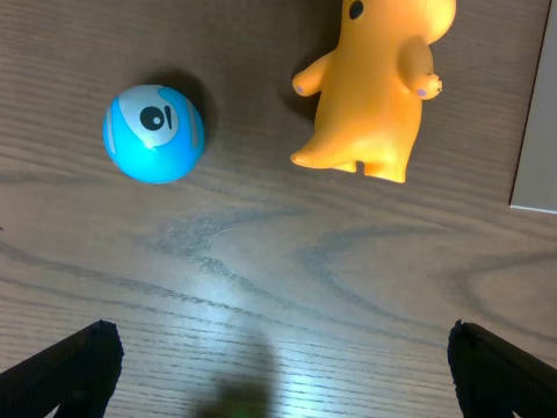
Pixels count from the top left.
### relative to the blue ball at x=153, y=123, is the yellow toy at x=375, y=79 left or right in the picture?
right

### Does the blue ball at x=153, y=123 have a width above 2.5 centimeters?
Yes.

